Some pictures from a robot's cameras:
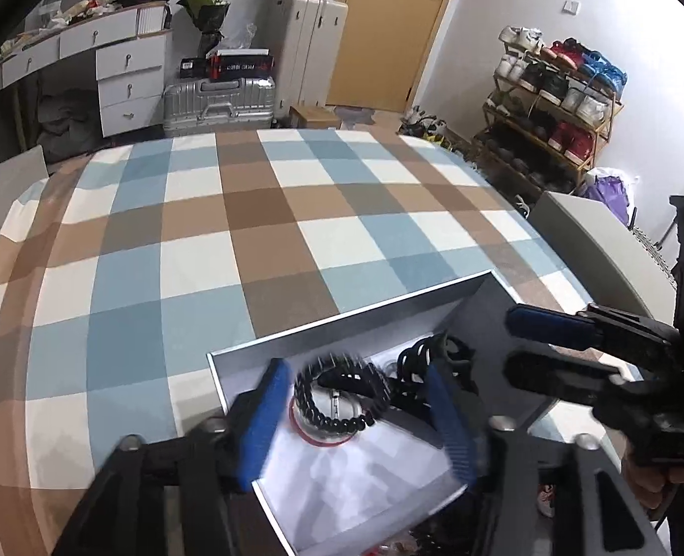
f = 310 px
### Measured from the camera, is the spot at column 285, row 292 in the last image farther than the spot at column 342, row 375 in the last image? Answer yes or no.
yes

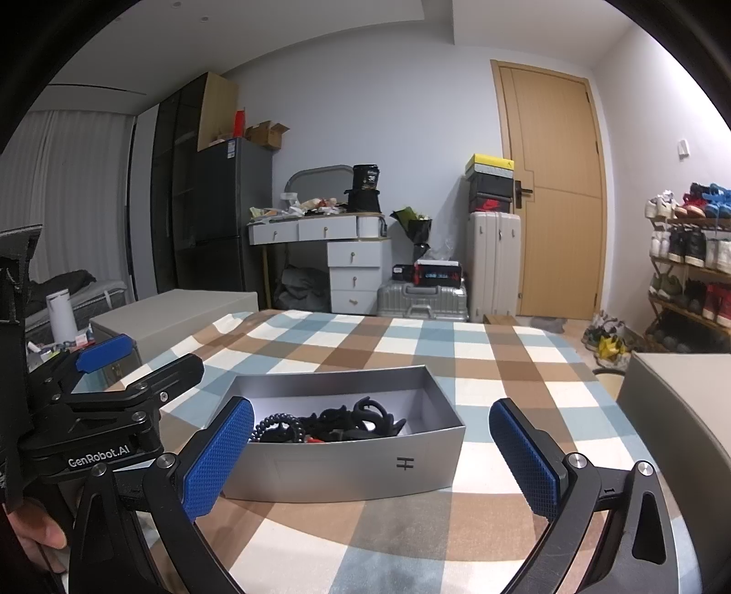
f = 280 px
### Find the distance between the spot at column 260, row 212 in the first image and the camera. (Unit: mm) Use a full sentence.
The distance from the camera to the spot at column 260, row 212 in the first image comes out to 281 millimetres.

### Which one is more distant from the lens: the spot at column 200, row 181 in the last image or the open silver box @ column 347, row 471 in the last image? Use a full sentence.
From the camera's viewpoint, the farther of the spot at column 200, row 181 in the last image and the open silver box @ column 347, row 471 in the last image is the spot at column 200, row 181 in the last image.

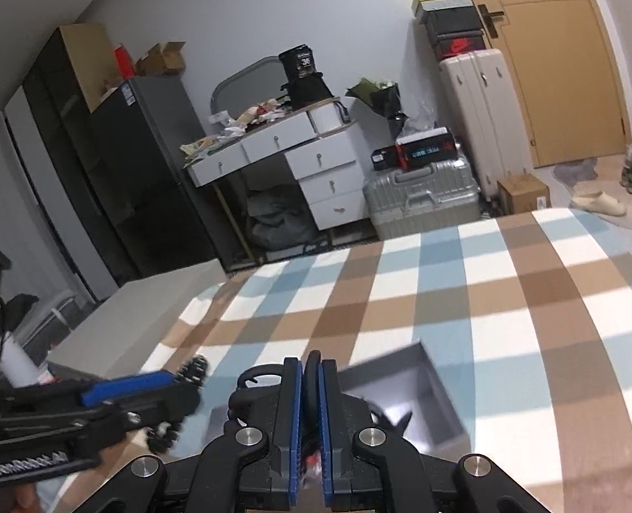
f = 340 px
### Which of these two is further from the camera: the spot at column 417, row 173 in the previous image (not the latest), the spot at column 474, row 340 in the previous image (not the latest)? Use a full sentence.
Between the spot at column 417, row 173 in the previous image (not the latest) and the spot at column 474, row 340 in the previous image (not the latest), the object deeper in the scene is the spot at column 417, row 173 in the previous image (not the latest).

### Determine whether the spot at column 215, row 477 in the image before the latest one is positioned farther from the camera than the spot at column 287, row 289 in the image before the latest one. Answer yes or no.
no

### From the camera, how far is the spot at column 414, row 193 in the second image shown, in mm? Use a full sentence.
Looking through the camera, the spot at column 414, row 193 in the second image shown is about 1897 millimetres away.

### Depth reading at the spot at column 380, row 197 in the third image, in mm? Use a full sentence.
The camera sees the spot at column 380, row 197 in the third image at a depth of 1388 millimetres.

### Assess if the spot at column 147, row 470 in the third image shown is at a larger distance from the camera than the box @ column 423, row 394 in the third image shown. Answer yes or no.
no

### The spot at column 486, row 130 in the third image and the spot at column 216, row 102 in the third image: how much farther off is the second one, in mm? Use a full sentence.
The depth of the spot at column 216, row 102 in the third image exceeds that of the spot at column 486, row 130 in the third image by 723 millimetres.

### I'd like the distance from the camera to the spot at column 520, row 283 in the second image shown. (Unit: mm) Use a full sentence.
The photo places the spot at column 520, row 283 in the second image shown at a depth of 1919 millimetres.

